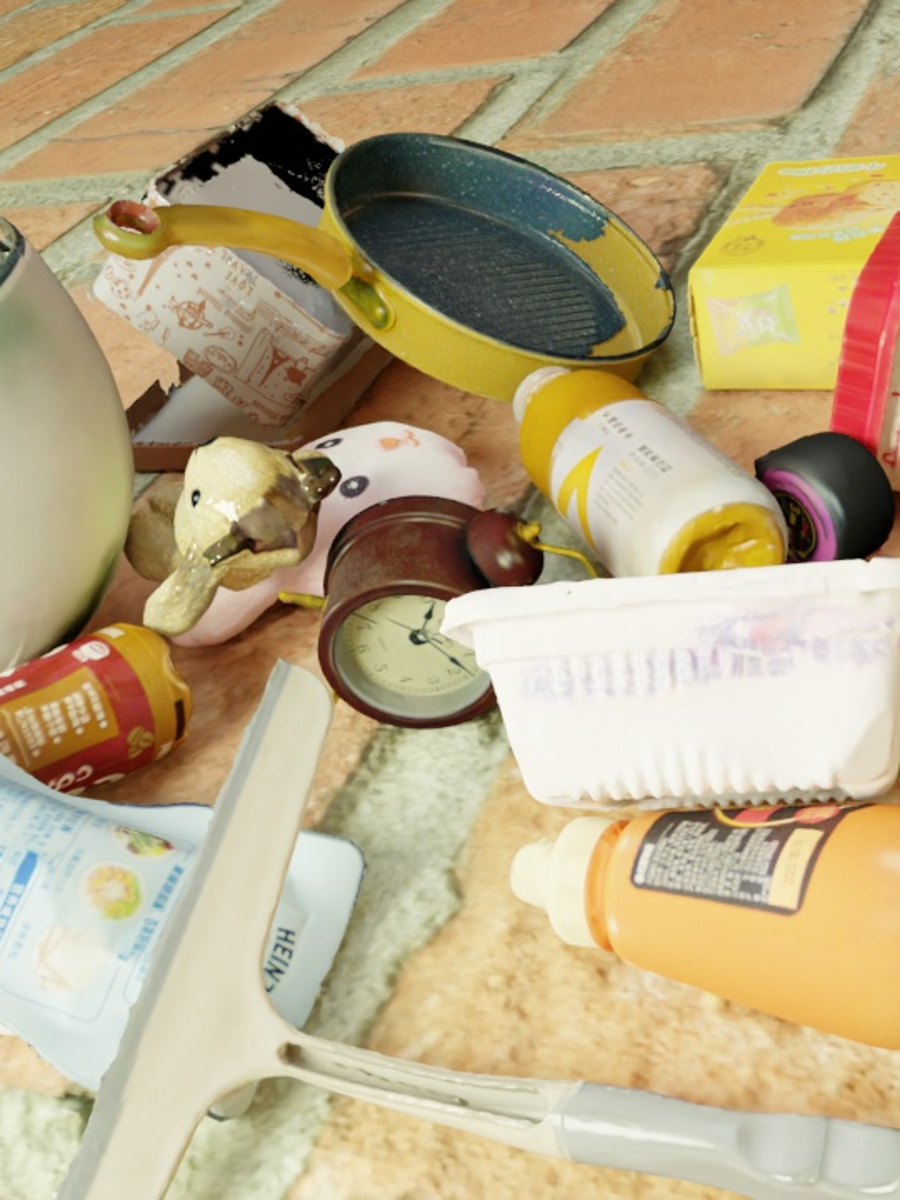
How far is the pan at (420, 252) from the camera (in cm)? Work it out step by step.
Edges: (96, 220), (672, 322)
Actual size ≈ 28.7 cm
Size in pixels = √((672 − 96)² + (322 − 220)²) = 585 px
Focal length ≈ 1530 px
Depth = focal length × actual size ÷ size in pixels = 1530 × 28.7 ÷ 585 = 75.1 cm
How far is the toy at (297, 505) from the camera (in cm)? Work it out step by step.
Edges: (142, 625), (472, 467)
Actual size ≈ 16.9 cm
Size in pixels = √((472 − 142)² + (625 − 467)²) = 366 px
Depth = focal length × actual size ÷ size in pixels = 1530 × 16.9 ÷ 366 = 70.6 cm
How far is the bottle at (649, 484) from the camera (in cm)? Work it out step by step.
Edges: (530, 375), (777, 565)
Actual size ≈ 13.6 cm
Size in pixels = √((777 − 530)² + (565 − 375)²) = 312 px
Depth = focal length × actual size ÷ size in pixels = 1530 × 13.6 ÷ 312 = 66.7 cm
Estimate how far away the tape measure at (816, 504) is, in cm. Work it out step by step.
Edges: (809, 435), (860, 558)
Actual size ≈ 5.5 cm
Size in pixels = √((860 − 809)² + (558 − 435)²) = 133 px
Depth = focal length × actual size ÷ size in pixels = 1530 × 5.5 ÷ 133 = 63.3 cm
